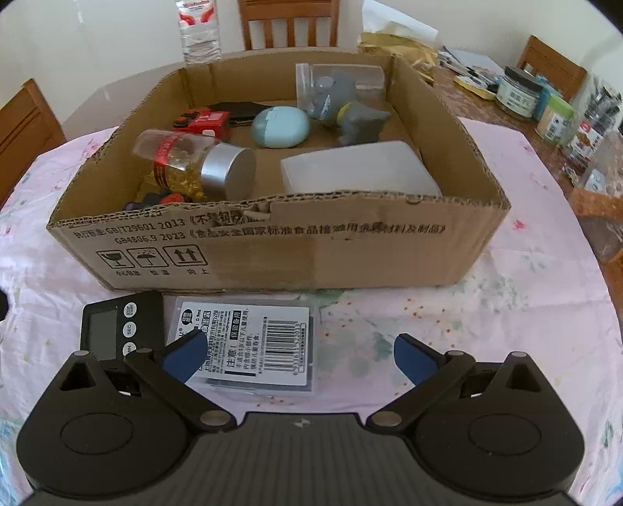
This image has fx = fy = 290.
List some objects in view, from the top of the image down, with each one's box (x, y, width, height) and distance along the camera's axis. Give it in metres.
cardboard box: [48, 49, 462, 243]; 0.129 m
clear plastic case: [296, 63, 89, 48]; 0.238 m
gray toy figure: [307, 70, 84, 76]; 0.206 m
light blue egg-shaped object: [252, 106, 58, 42]; 0.219 m
small red box: [173, 108, 57, 33]; 0.211 m
white plastic box: [281, 141, 160, 55]; 0.155 m
black digital timer: [80, 291, 85, 78]; 0.157 m
clear plastic case: [167, 296, 152, 99]; 0.152 m

